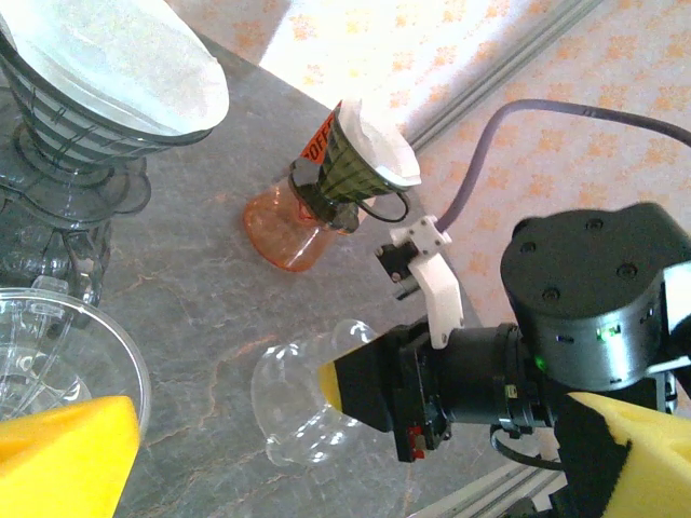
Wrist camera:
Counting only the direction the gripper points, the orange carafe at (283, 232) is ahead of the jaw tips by 0.34 metres.
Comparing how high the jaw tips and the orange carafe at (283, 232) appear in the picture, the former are lower.
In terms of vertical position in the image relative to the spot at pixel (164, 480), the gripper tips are further up.
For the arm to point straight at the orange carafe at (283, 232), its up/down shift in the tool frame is 0.09 metres down.
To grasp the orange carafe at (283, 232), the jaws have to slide left.
